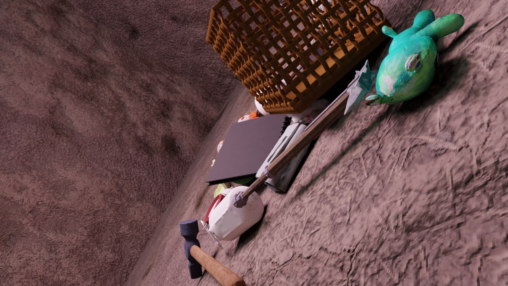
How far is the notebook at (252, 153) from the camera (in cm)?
85.5
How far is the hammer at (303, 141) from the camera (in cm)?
55.3
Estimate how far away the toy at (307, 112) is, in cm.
69.3
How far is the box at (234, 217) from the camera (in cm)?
71.4
